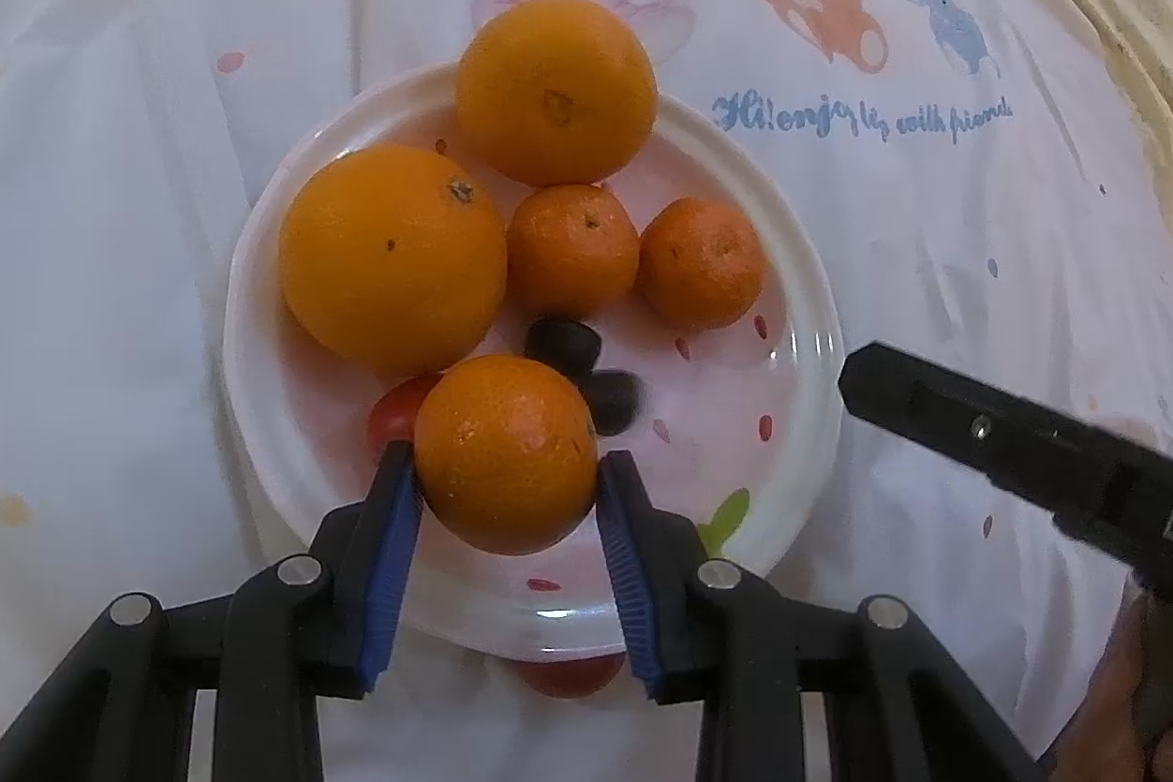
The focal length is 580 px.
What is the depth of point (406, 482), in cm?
10.4
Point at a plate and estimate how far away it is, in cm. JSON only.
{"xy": [804, 317], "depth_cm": 18.9}
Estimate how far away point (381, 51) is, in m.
0.199
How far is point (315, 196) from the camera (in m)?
0.139
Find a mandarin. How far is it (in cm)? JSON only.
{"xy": [506, 467], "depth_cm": 10.4}
